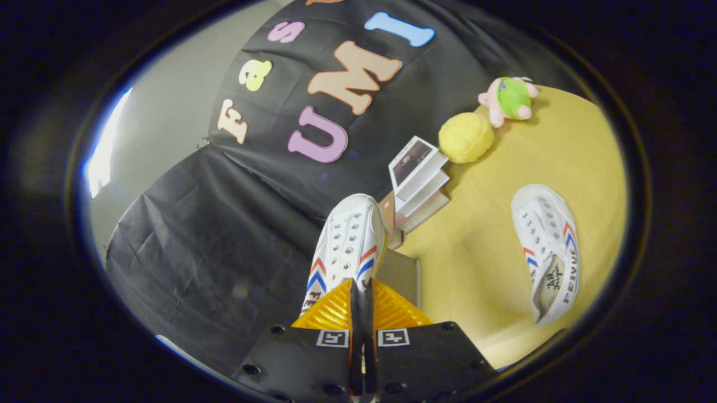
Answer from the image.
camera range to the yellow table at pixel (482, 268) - 25.1 centimetres.
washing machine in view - No.
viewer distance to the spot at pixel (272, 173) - 108.7 centimetres.
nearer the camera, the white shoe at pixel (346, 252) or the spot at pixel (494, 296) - The white shoe at pixel (346, 252).
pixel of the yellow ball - (466, 137)
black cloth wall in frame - Yes.
